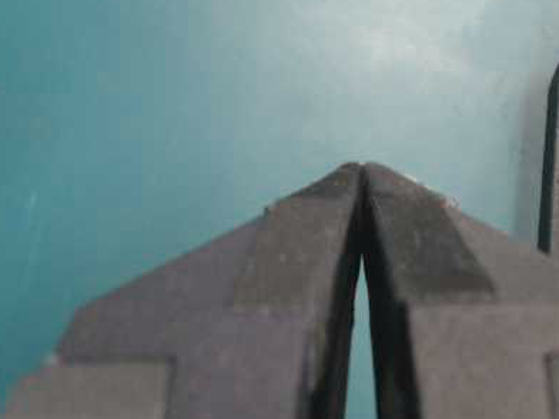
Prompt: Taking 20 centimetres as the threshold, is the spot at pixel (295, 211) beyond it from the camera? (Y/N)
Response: N.

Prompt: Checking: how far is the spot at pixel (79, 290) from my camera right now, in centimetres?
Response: It's about 22 centimetres away.

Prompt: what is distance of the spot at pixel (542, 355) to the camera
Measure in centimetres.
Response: 8 centimetres or so.

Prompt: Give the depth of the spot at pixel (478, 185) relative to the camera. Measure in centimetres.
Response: 23 centimetres or so.

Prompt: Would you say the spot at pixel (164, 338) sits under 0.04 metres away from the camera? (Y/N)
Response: N.

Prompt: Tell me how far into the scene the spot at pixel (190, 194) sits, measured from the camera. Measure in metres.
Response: Roughly 0.23 metres from the viewpoint.

